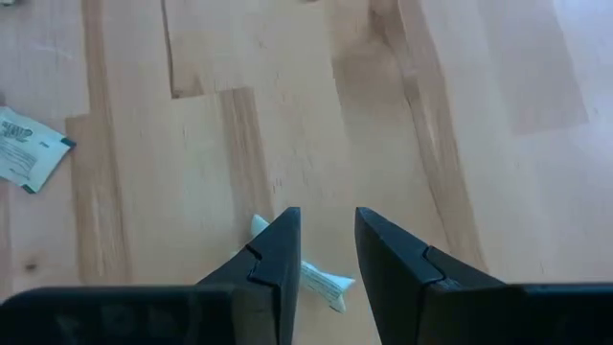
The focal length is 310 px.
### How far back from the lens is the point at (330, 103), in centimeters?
16.5

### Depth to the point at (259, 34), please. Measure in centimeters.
17.0

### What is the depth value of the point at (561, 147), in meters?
0.162

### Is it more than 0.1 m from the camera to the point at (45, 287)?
Yes.

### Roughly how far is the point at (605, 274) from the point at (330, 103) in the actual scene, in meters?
0.160

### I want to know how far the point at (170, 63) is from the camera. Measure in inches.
6.6

